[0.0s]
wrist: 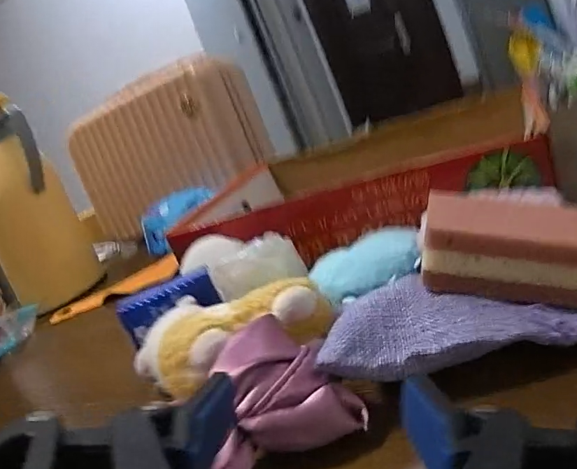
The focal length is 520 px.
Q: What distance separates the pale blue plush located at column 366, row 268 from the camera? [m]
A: 0.318
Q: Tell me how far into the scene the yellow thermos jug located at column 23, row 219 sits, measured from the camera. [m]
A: 0.647
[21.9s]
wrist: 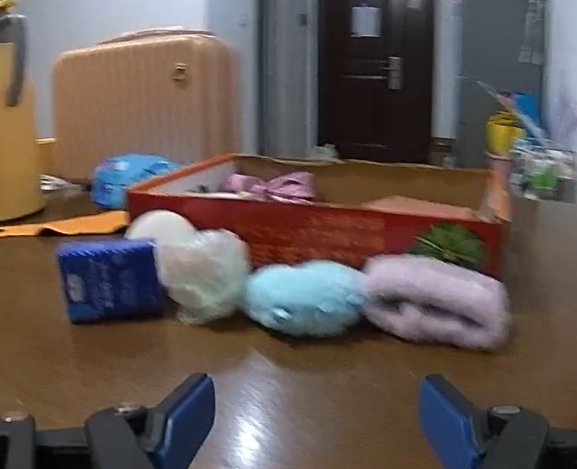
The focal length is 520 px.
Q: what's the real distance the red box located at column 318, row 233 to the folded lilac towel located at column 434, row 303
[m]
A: 0.113
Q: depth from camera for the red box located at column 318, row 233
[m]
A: 0.397
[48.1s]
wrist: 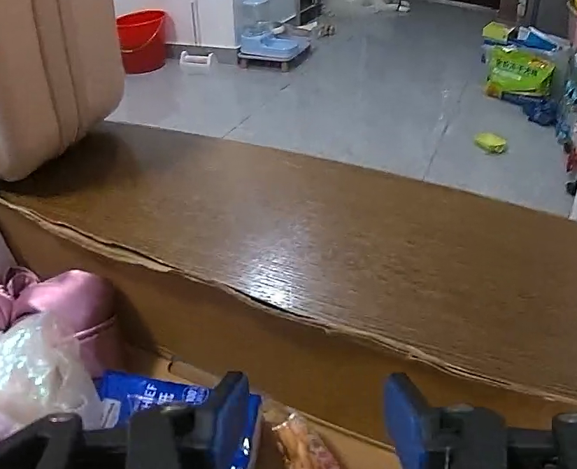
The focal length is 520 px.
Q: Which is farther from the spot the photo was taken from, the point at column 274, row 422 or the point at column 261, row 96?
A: point at column 261, row 96
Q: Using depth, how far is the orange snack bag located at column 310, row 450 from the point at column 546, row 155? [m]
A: 2.058
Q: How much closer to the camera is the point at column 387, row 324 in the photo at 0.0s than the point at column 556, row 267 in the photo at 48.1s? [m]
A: 0.071
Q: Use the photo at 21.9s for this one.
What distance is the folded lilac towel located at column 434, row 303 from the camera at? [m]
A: 0.320
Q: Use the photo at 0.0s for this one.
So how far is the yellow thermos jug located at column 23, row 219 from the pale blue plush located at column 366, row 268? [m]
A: 0.528
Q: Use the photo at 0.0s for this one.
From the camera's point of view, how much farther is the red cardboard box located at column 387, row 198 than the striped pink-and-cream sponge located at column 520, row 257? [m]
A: 0.151
